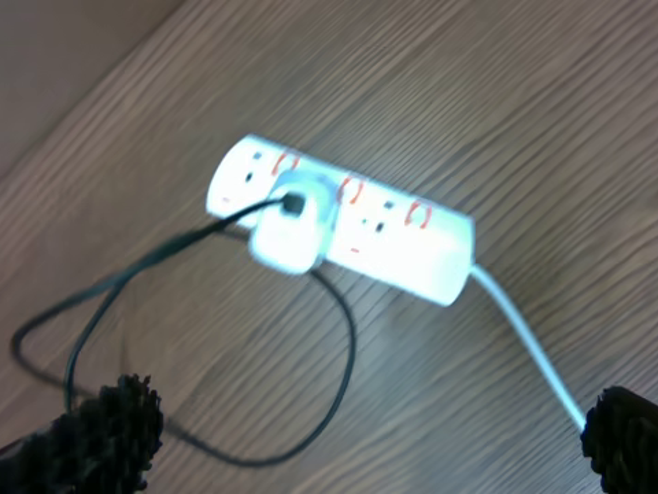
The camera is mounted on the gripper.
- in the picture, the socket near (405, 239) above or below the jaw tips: above
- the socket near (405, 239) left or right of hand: right
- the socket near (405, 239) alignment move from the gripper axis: right: 0.5 in and down: 2.3 in
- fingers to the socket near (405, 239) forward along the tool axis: 8.7 in
